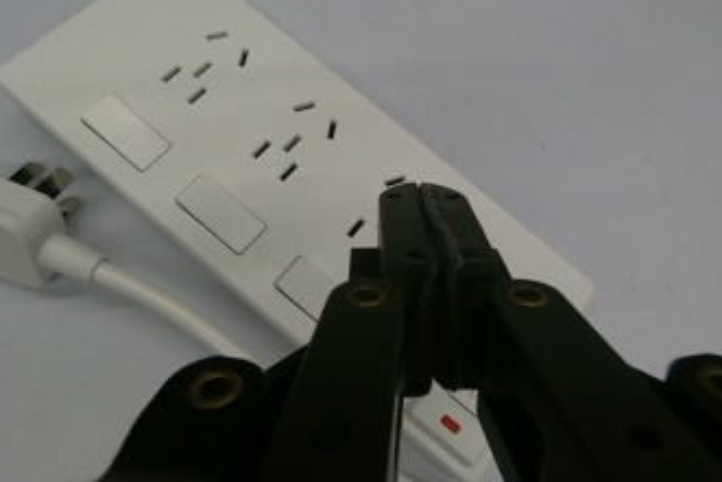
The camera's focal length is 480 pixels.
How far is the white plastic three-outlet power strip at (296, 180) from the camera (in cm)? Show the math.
Real size ≈ 8.4 cm
Edge pixels: (218, 276), (363, 99)
Size in pixels = sqrt((363 - 218)^2 + (276 - 99)^2) = 229 px
Distance = focal length * real size / size in pixels = 480 * 8.4 / 229 = 17.6 cm
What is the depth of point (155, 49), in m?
0.173
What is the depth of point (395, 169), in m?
0.175
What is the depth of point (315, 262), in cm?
16.0
